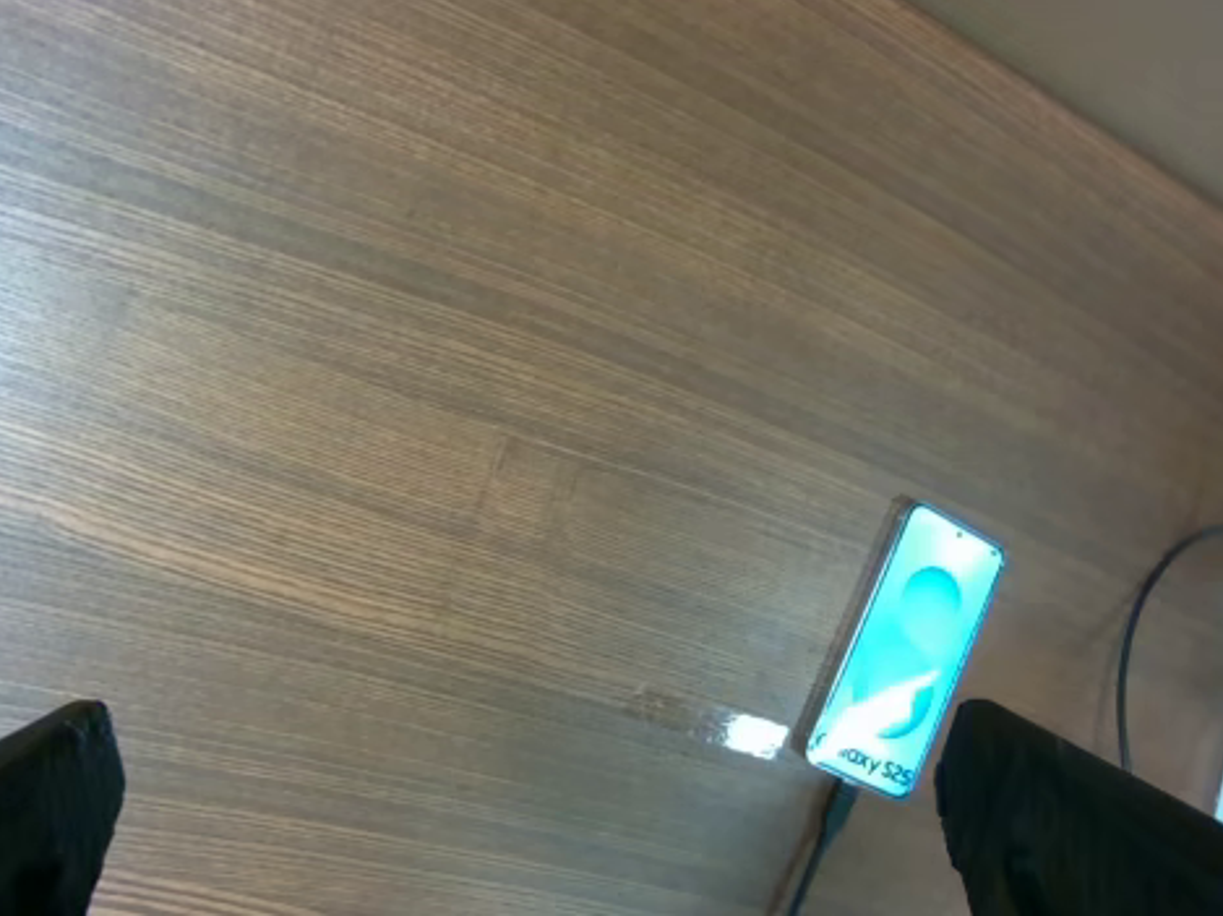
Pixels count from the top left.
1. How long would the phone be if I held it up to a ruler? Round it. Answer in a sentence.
I'd put the phone at 14 centimeters.
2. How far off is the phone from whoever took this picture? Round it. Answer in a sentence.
The phone sits about 44 centimeters away.
